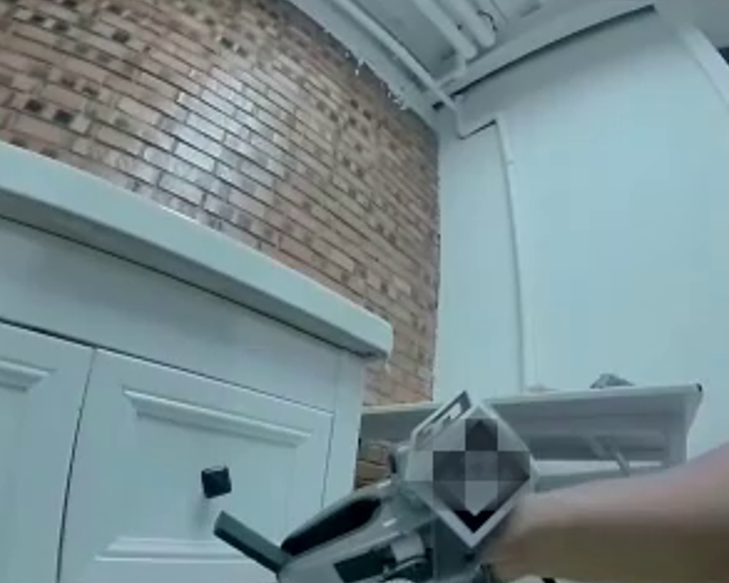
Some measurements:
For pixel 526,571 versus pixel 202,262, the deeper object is pixel 202,262.
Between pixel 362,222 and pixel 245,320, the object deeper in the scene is pixel 362,222.
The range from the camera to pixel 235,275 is 39 centimetres.
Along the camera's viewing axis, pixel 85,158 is 78 centimetres out.
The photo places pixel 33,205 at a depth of 27 centimetres.
